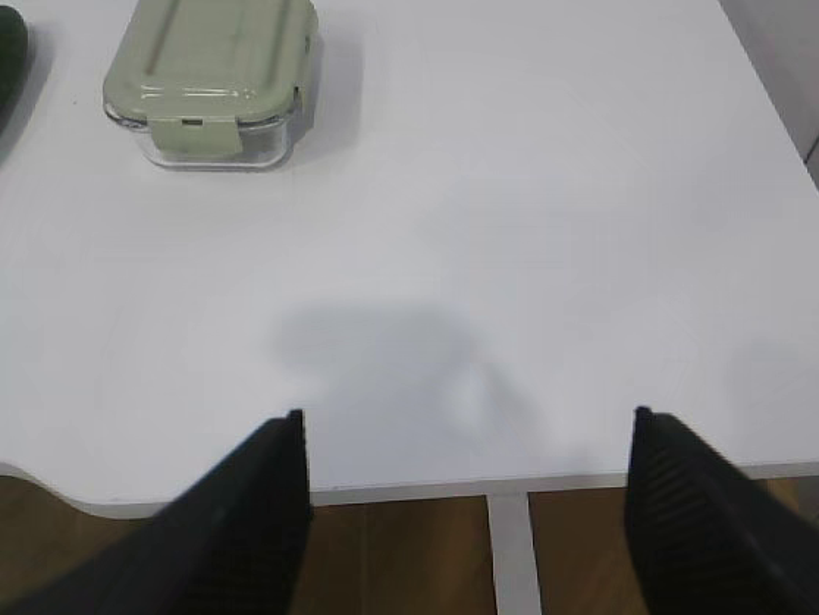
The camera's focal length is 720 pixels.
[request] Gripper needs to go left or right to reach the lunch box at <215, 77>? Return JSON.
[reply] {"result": "left"}
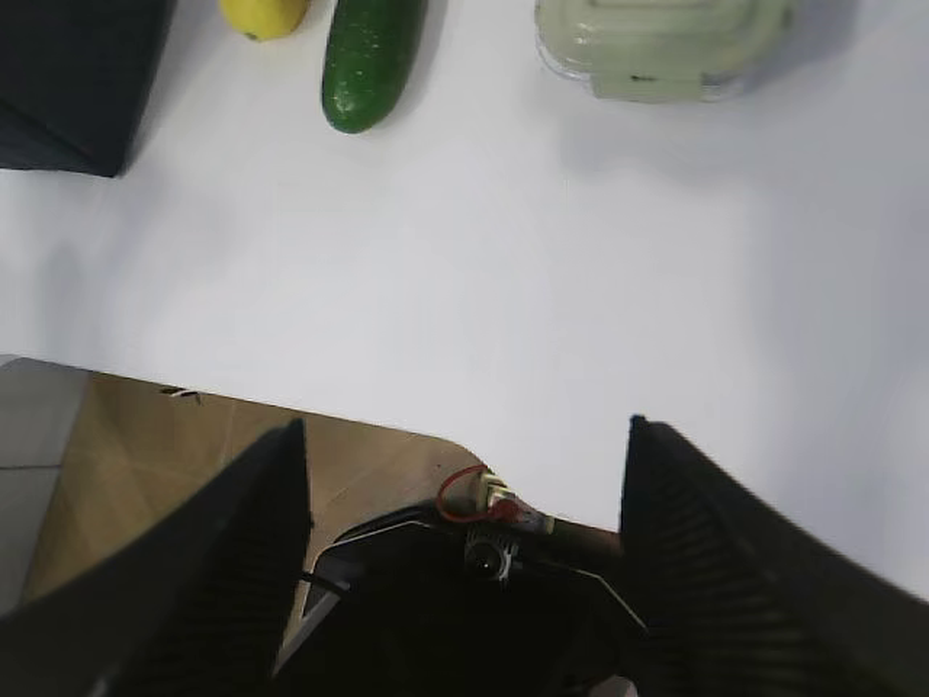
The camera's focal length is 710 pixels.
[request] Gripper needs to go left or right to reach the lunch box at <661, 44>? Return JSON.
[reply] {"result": "right"}
